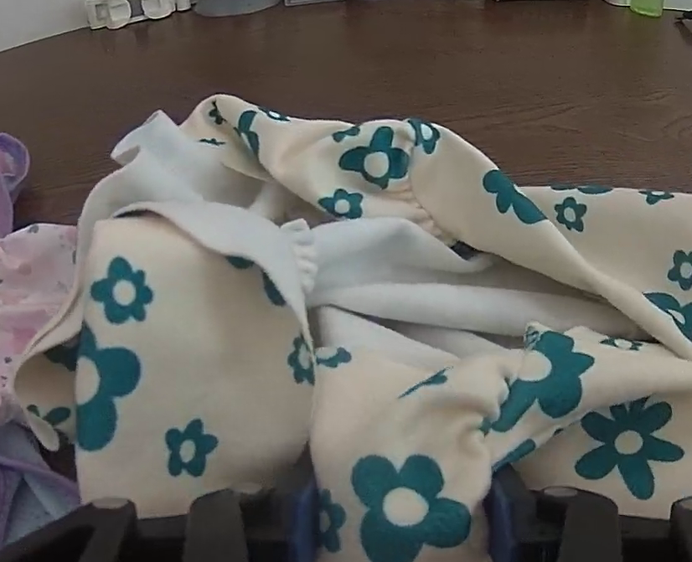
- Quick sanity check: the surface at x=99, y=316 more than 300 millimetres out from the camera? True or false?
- false
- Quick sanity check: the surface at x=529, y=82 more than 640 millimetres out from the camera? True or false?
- false
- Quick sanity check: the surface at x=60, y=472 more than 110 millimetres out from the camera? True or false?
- true
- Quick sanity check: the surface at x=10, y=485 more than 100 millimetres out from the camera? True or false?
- true
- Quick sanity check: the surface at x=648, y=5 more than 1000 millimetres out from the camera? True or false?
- false
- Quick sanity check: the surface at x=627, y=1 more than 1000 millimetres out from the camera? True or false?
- false
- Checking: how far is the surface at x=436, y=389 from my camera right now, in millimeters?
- 128 millimetres
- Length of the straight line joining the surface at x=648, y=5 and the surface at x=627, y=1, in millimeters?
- 25 millimetres
